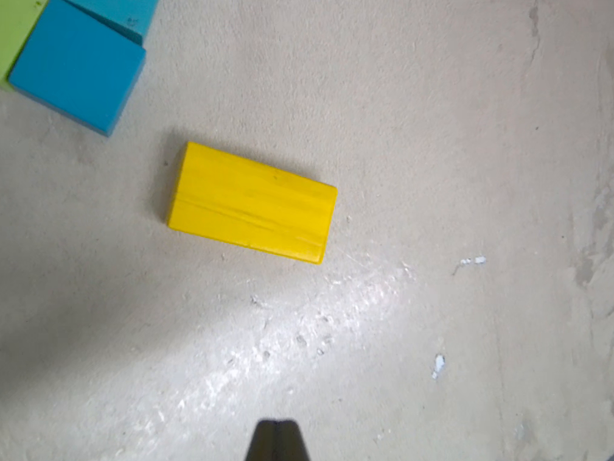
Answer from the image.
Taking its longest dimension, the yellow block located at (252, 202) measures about six centimetres.
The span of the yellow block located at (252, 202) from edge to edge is three centimetres.
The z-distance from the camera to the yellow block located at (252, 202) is fourteen centimetres.
